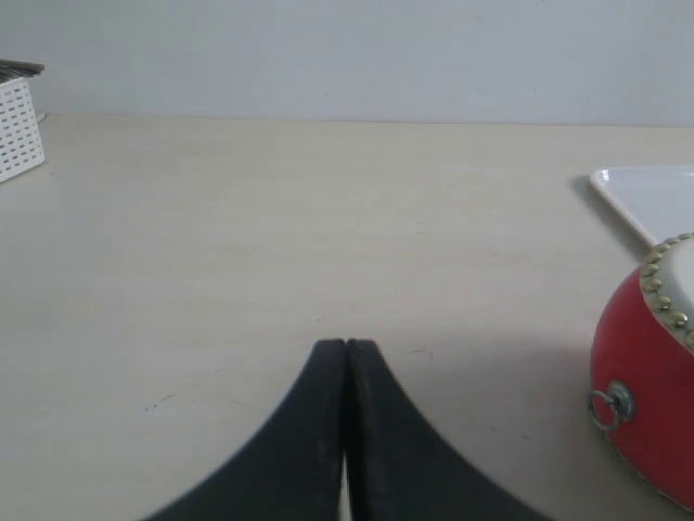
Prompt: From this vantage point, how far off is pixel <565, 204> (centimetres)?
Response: 51.6 centimetres

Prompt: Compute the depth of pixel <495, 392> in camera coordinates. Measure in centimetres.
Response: 33.2 centimetres

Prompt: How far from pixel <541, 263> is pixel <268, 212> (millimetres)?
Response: 243 millimetres

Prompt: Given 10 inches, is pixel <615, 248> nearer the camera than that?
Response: No

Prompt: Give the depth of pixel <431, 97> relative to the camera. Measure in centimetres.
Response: 65.7 centimetres

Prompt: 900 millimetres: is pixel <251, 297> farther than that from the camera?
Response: No

